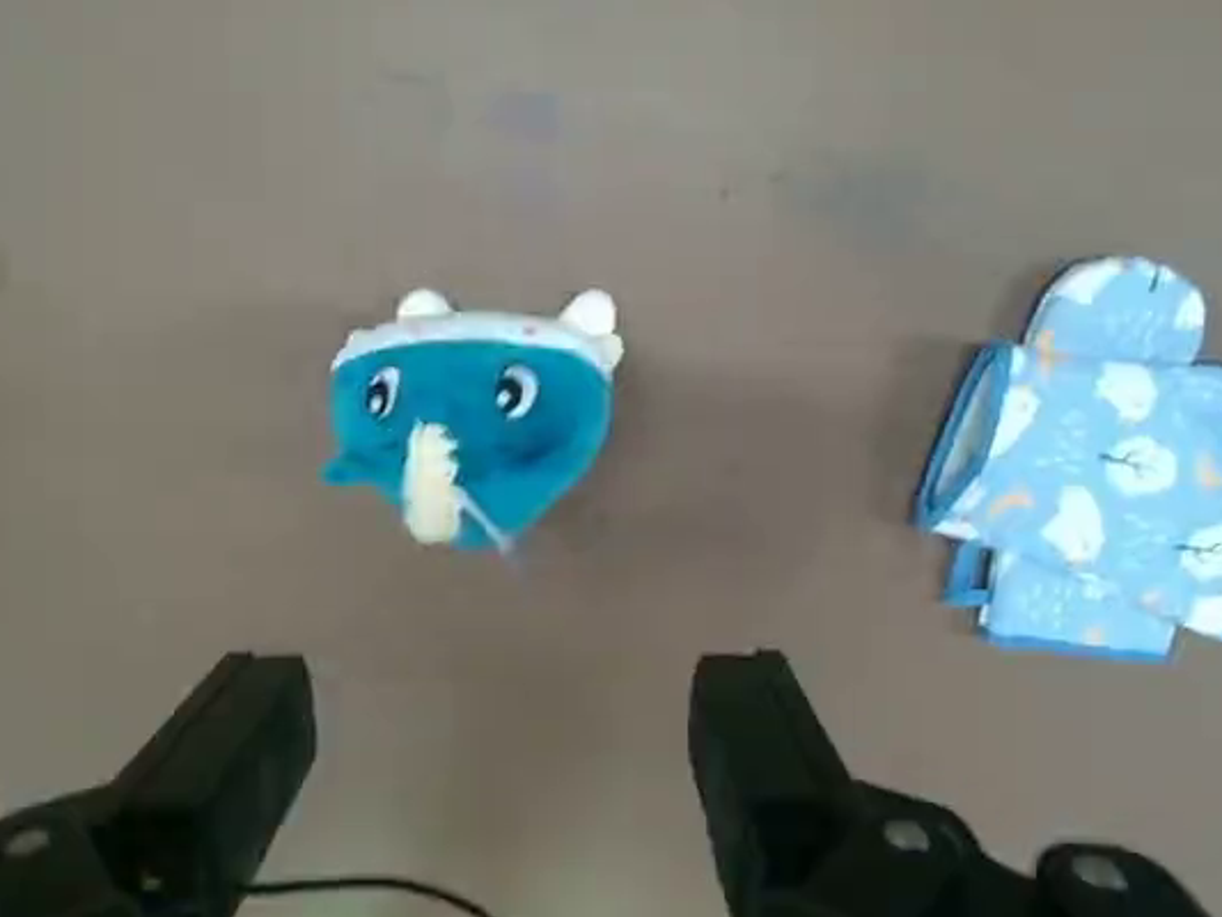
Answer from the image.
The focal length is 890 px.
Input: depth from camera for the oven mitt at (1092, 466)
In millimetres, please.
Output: 550 mm.
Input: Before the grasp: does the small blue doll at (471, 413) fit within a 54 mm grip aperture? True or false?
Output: False.
